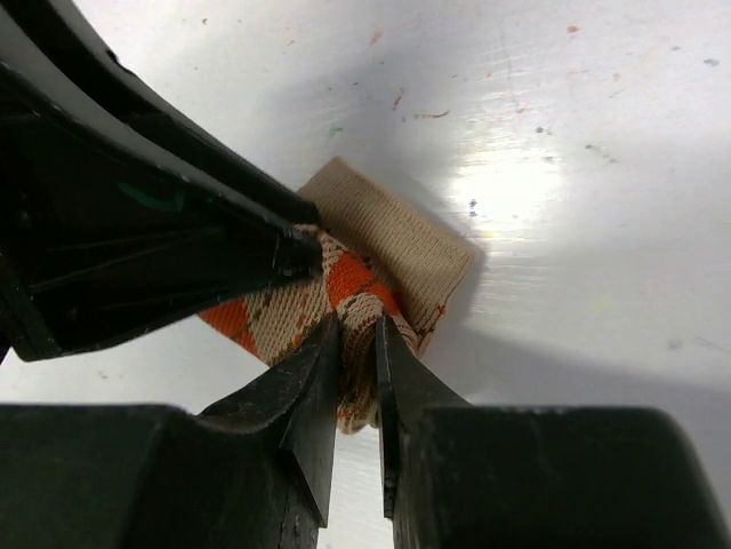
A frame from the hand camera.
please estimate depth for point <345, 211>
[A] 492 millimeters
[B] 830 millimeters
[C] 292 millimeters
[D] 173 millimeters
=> D
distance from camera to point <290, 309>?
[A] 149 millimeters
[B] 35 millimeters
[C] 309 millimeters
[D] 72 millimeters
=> A
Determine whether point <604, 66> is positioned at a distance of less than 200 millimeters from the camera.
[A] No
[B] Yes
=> B
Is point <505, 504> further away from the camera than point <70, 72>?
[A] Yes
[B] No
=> B
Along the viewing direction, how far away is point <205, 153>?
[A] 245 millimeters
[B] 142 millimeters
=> B
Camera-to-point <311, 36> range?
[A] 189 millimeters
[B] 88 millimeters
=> A
